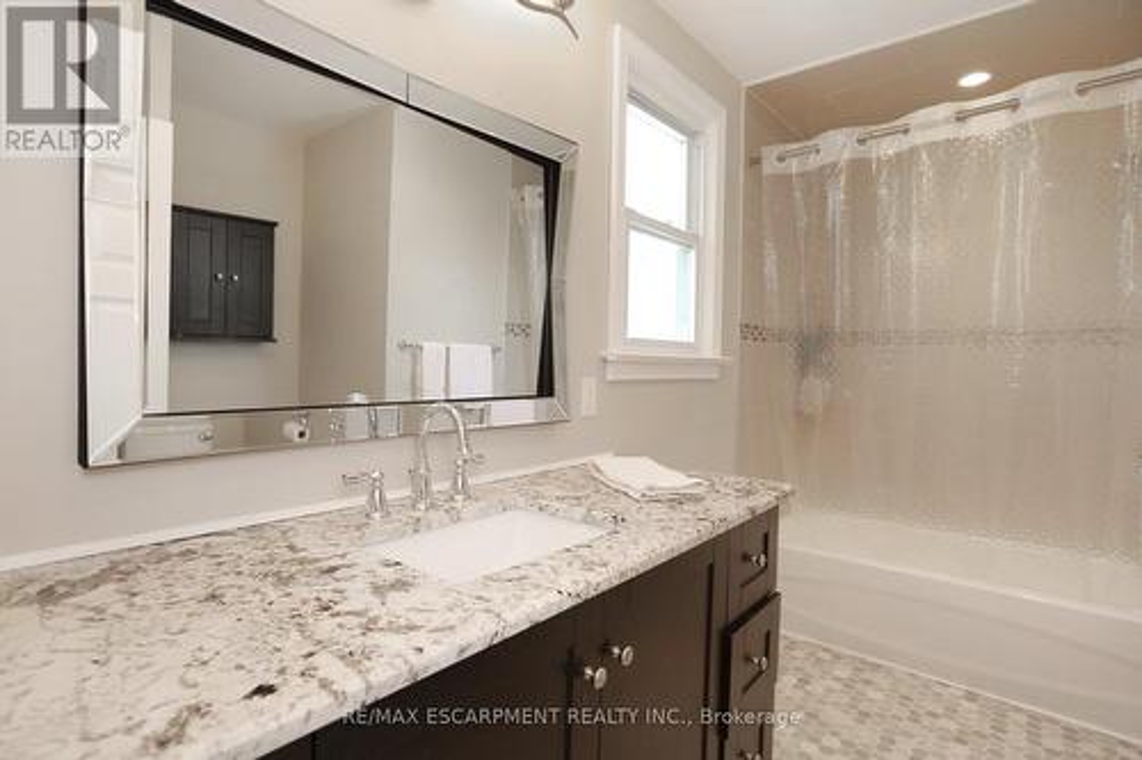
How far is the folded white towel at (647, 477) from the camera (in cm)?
147.9
